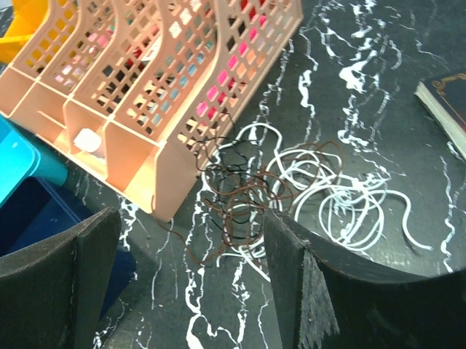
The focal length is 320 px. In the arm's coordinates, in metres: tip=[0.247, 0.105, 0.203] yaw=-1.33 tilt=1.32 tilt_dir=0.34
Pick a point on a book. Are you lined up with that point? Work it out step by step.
Book: pixel (465, 96)
Spot straight below the gripper: (268, 269)
Offset right in the picture ≈ 0.203 m
Offset up in the picture ≈ 0.143 m
Picture right, in the arm's axes = (cos(yaw), sin(yaw)) = (cos(-1.33), sin(-1.33)) = (0.238, -0.971)
Picture up, in the arm's axes = (-sin(yaw), cos(yaw)) = (0.971, 0.238)
Move = offset right × picture right + offset up × picture up = 0.203 × (0.238, -0.971) + 0.143 × (0.971, 0.238) = (0.187, -0.163) m
Target = tip + move = (0.247, 0.105) + (0.187, -0.163) = (0.434, -0.058) m
Length of the move = √(0.187² + (-0.163)²) = 0.248 m
Lined up (within 0.02 m)? 0.248 ≥ 0.02, so no
